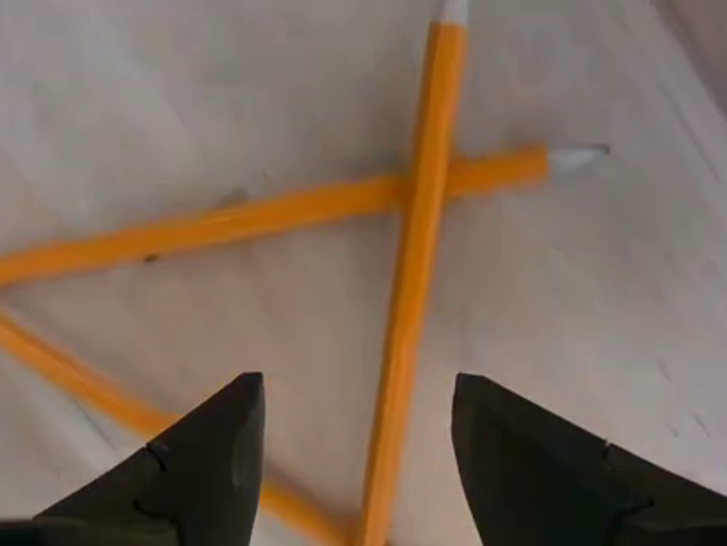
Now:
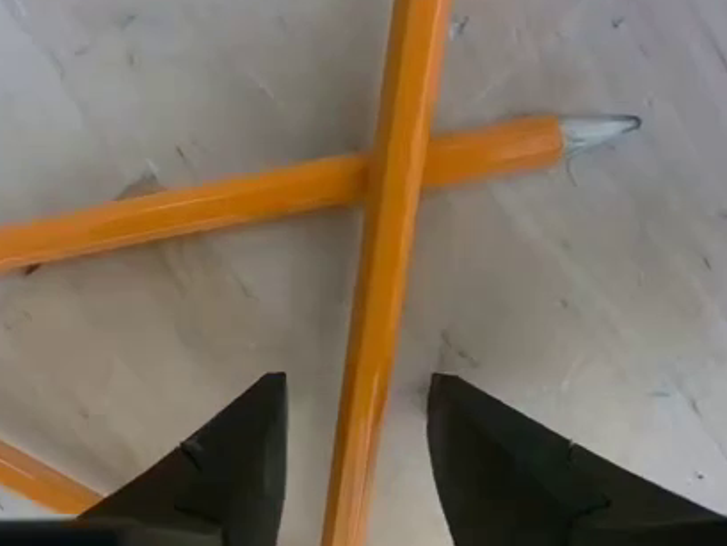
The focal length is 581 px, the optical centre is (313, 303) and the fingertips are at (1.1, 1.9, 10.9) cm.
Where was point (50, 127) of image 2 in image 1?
[168, 152]
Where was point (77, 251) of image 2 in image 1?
[185, 247]
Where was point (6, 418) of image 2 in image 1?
[122, 371]
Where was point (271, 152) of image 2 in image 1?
[330, 171]
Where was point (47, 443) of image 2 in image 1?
[152, 390]
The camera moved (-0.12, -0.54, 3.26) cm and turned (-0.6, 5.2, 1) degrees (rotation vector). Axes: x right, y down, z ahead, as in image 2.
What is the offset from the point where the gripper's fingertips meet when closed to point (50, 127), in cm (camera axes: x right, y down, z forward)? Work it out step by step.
Match in image 1: (168, 152)
Lens distortion: small
Without the rotation = (168, 152) rotated by (0.6, -5.2, -1) degrees = (107, 144)
Disparity in x = 107 - 50 = 57 px
Pixels from centre = 107 - 313 = -206 px
Depth = (focal length · move right - pixels from centre · move ahead) / disparity = (581 · (-0.12) - (-206) · 3.26) / 57 = (-69.72 - (-671.56)) / 57 = 601.84 / 57 = 10.6 cm
Right of the camera = (x - centre x) · depth / focal length = (50 - 313) · 10.6 / 581 = -4.8 cm
Down from the camera = (y - centre y) · depth / focal length = (127 - 303) · 10.6 / 581 = -3.2 cm
From the fingertips = (right, down, depth) - fingertips = (-4.8, -3.2, 10.6) - (1.1, 1.9, 10.9) = (-5.9, -5.1, -0.3) cm
Is that point where the fingertips would close? no
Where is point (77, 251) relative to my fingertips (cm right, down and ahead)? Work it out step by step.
Match in image 1: (185, 247)
Lens distortion: small
Without the rotation = (185, 247) rotated by (0.6, -5.2, -1) degrees = (127, 242)
Disparity in x = 127 - 77 = 50 px
Pixels from centre = 127 - 313 = -186 px
Depth = (focal length · move right - pixels from centre · move ahead) / disparity = (581 · (-0.12) - (-186) · 3.26) / 50 = (-69.72 - (-606.36)) / 50 = 536.64 / 50 = 10.7 cm
Right of the camera = (x - centre x) · depth / focal length = (77 - 313) · 10.7 / 581 = -4.3 cm
Down from the camera = (y - centre y) · depth / focal length = (251 - 303) · 10.7 / 581 = -1.0 cm
From the fingertips = (right, down, depth) - fingertips = (-4.3, -1.0, 10.7) - (1.1, 1.9, 10.9) = (-5.4, -2.9, -0.2) cm
Is that point where the fingertips would close? no
